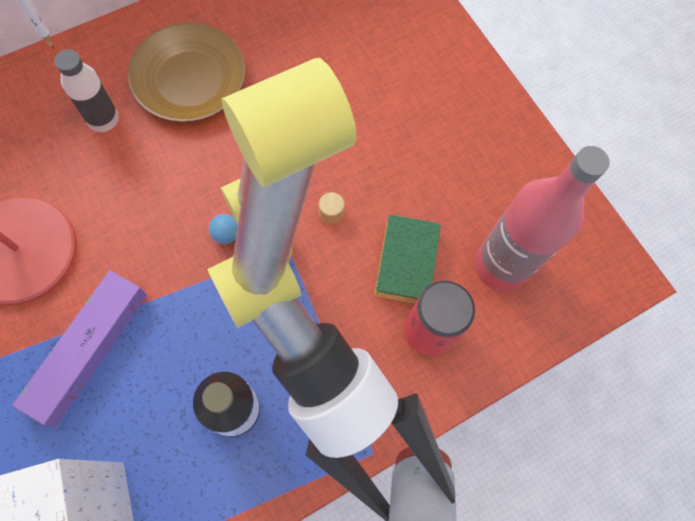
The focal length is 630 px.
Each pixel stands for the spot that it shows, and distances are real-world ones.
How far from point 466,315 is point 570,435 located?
874 mm

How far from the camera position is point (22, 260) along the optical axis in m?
0.814

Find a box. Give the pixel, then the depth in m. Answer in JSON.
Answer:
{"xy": [80, 350], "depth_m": 0.756}

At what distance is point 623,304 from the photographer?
844 millimetres

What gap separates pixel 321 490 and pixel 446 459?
7.65 inches

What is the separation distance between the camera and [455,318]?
2.303 ft

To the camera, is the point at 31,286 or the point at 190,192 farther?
the point at 190,192

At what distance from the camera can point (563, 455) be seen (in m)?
1.406

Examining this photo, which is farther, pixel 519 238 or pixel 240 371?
pixel 240 371

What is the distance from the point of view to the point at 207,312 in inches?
32.12

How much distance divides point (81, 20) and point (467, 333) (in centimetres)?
73.2

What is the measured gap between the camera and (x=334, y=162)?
0.894 meters

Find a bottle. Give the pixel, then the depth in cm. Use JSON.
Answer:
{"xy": [226, 404], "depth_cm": 65.0}

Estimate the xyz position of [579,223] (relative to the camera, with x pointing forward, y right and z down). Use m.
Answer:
(0.660, 0.243, -0.039)

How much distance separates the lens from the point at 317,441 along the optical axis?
527mm

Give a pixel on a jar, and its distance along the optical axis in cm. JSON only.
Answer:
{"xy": [419, 491], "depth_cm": 58.0}

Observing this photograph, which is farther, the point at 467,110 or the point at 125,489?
the point at 467,110

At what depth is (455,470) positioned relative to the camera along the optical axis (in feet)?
4.549

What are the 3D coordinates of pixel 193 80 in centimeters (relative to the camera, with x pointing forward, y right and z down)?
(92.3, -22.7, -26.5)

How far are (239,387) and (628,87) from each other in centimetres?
150.6
